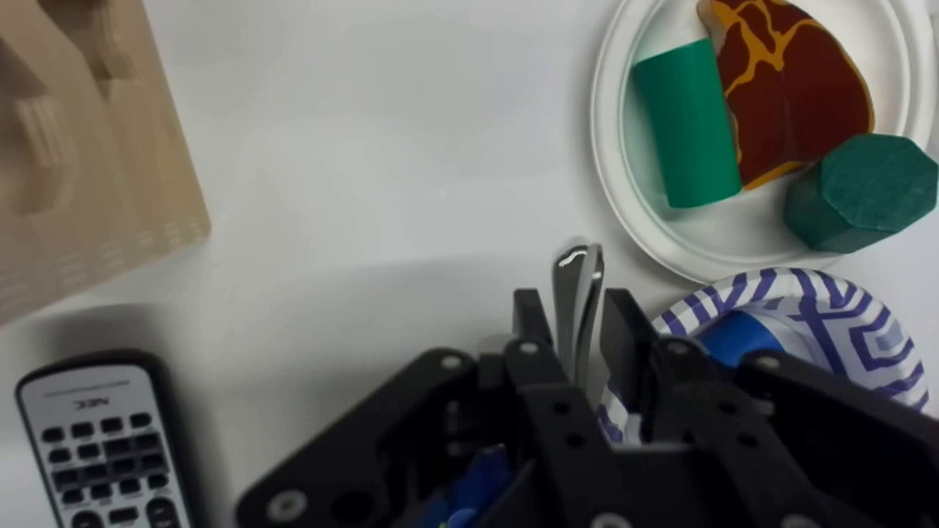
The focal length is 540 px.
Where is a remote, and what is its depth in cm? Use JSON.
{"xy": [103, 441], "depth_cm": 20.0}
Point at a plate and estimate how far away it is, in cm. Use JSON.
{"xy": [652, 228], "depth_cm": 22.7}
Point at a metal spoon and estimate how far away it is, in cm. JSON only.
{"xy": [566, 297], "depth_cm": 23.8}
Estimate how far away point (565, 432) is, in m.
0.09
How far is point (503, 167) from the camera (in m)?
0.23
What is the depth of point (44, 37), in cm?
13.1
